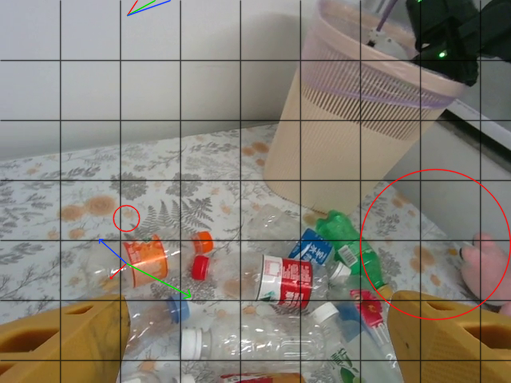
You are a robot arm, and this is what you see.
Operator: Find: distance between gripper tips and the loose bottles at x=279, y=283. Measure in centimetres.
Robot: 31.2
